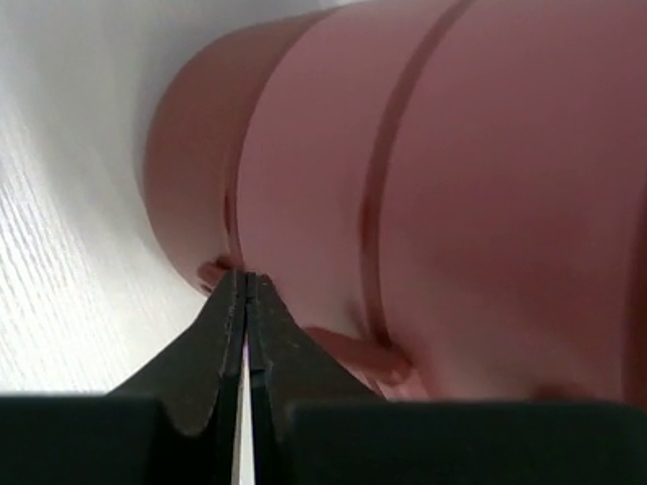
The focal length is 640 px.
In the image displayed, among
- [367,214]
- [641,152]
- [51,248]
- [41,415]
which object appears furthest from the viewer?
[51,248]

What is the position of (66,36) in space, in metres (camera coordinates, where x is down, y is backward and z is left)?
(-0.087, -0.253, 0.108)

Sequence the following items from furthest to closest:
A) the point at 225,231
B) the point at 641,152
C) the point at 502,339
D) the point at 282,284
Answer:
the point at 225,231
the point at 282,284
the point at 502,339
the point at 641,152

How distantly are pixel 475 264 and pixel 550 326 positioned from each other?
0.02 m

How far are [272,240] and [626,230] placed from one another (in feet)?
0.37

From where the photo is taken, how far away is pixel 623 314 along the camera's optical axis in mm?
123

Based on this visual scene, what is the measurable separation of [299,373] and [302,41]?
0.16 m

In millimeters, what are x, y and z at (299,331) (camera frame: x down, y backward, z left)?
(15, -106, 4)

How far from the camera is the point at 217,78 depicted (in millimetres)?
252

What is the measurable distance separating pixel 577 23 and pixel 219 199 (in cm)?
13.4

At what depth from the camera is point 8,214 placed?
0.25 meters

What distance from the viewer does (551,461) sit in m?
0.03

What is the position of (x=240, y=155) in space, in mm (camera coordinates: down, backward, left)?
(-31, -221, 29)

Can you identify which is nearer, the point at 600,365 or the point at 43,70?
the point at 600,365

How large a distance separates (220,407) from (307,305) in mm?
126

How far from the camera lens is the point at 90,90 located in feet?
0.87

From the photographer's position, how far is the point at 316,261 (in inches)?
7.52

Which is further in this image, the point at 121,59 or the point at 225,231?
the point at 121,59

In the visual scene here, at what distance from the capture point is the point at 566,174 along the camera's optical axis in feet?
0.43

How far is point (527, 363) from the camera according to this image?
141mm

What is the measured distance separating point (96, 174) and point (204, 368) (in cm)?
20.8

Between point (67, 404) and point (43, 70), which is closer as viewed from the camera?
point (67, 404)

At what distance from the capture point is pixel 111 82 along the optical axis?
0.884 feet
